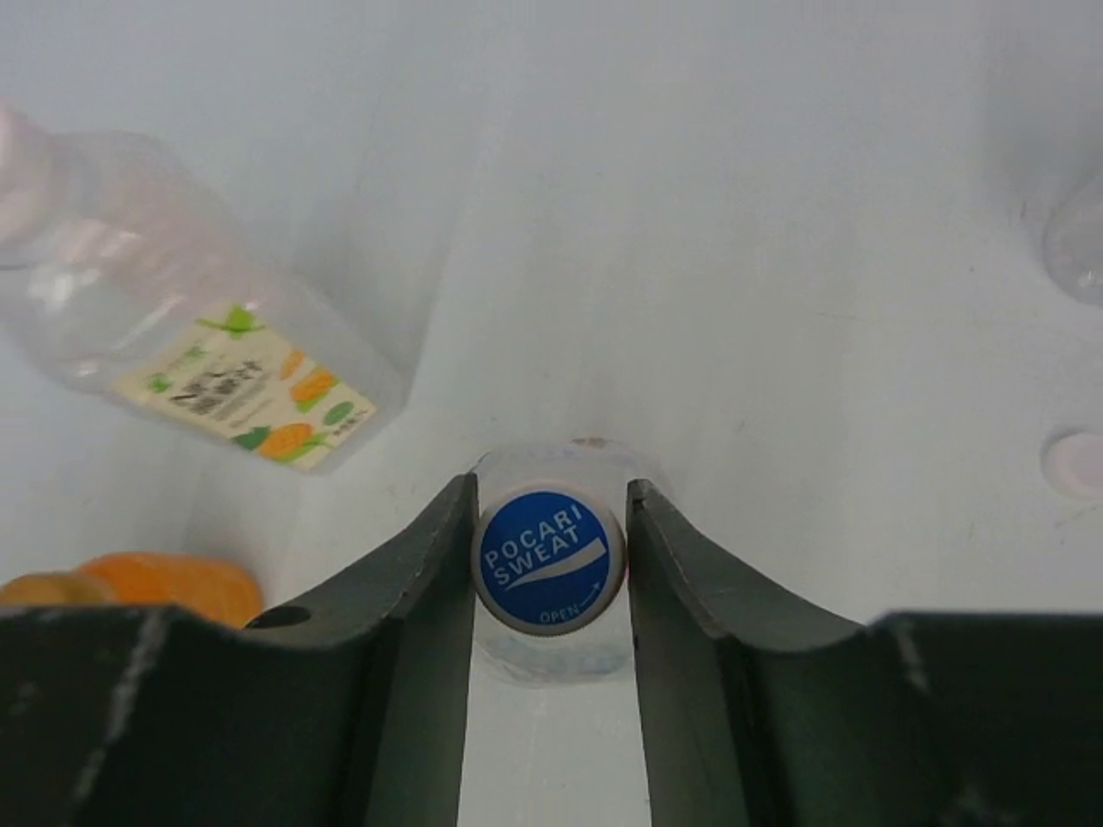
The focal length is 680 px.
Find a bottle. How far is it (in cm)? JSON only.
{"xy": [135, 297], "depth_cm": 21.4}
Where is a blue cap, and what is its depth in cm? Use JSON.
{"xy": [548, 543], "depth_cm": 12.7}
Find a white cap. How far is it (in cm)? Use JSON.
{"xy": [1074, 457], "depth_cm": 32.4}
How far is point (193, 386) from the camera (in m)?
0.249
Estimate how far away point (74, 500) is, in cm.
39.7
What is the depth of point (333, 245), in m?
0.417
